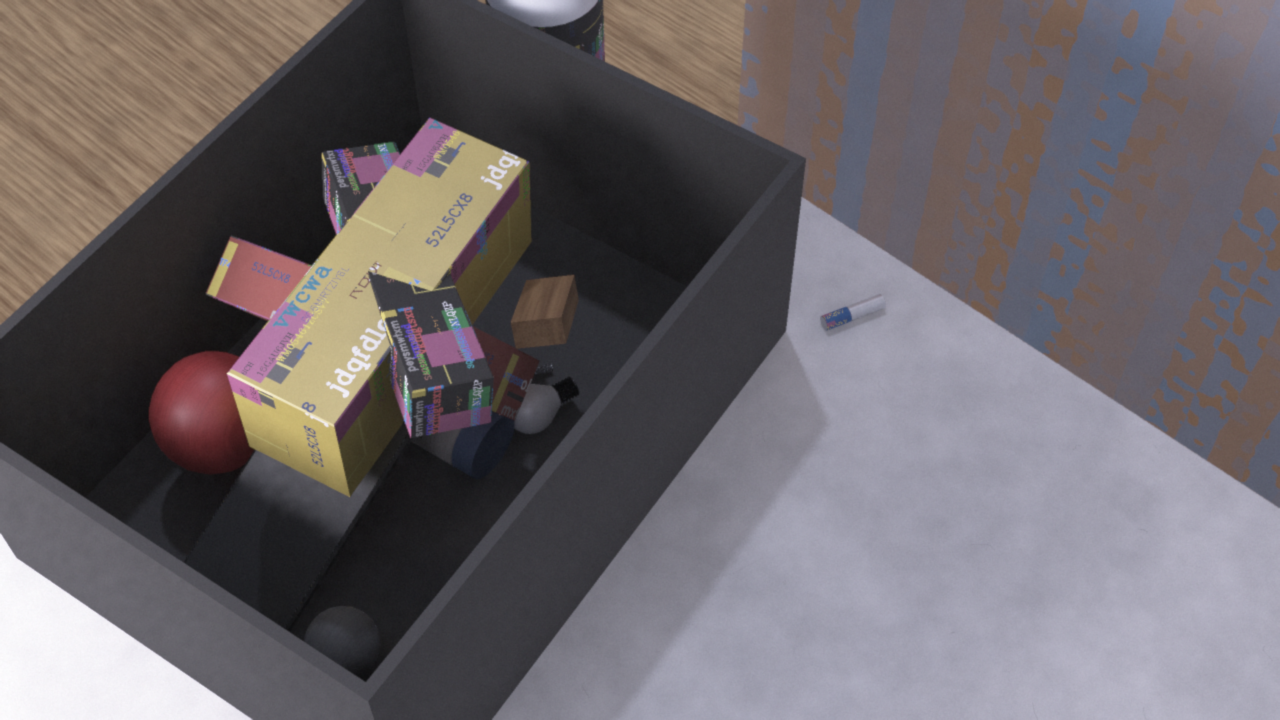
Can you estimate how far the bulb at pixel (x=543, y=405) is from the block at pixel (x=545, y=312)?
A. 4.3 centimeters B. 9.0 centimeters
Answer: B
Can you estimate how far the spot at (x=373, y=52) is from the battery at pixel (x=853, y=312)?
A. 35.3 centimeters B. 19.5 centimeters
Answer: A
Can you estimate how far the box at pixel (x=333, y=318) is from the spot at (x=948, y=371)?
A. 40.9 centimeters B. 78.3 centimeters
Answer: A
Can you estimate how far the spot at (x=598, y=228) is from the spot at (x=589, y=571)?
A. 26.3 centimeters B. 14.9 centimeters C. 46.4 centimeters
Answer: A
